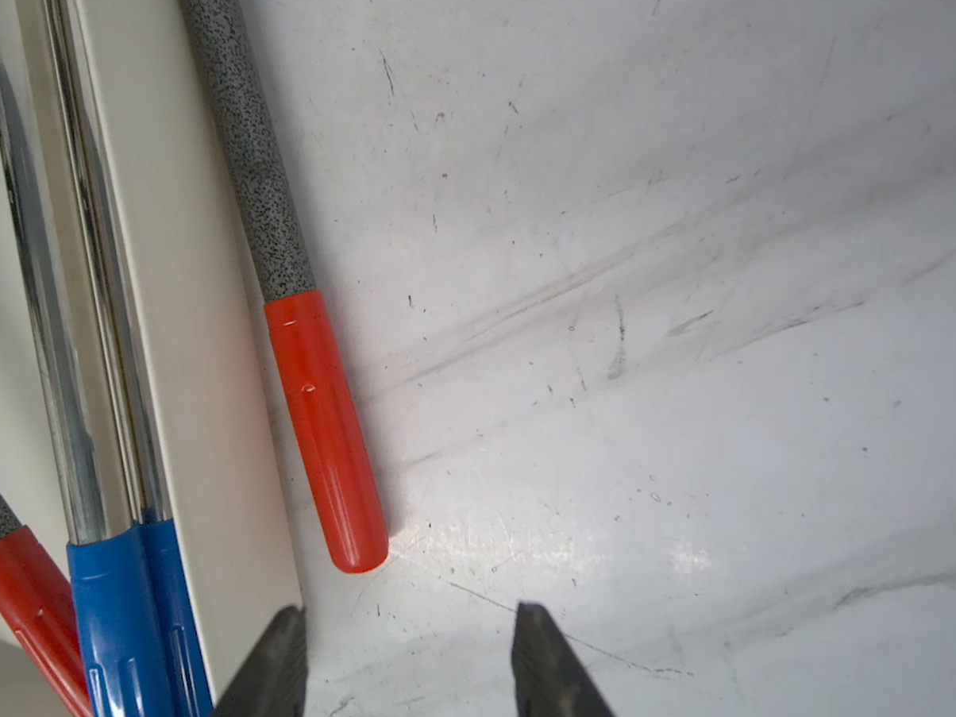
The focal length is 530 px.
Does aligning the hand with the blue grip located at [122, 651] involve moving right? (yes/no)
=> no
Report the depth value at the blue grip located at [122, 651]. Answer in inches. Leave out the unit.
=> 7.8
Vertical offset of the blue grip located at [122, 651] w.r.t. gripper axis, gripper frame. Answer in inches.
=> 4.0 down
